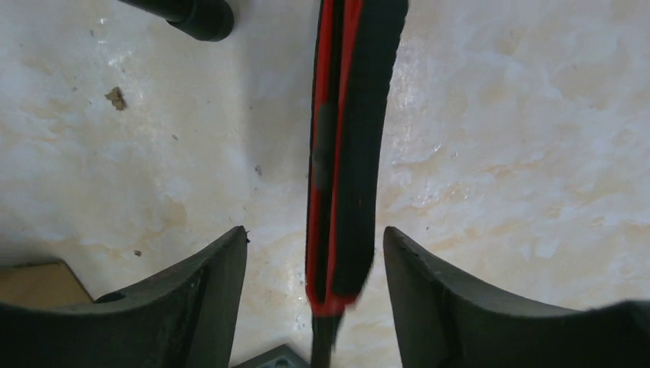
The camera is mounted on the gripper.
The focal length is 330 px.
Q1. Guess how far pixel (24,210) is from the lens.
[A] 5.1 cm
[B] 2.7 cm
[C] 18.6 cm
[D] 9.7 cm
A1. C

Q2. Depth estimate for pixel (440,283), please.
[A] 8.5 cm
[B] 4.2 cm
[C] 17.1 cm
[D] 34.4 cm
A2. A

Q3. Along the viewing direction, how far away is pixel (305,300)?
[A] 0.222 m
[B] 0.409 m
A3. A

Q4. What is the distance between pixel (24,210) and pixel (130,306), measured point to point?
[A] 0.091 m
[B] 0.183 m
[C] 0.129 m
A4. B

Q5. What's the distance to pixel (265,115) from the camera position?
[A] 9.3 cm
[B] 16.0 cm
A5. B

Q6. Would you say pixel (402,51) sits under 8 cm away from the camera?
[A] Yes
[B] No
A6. B

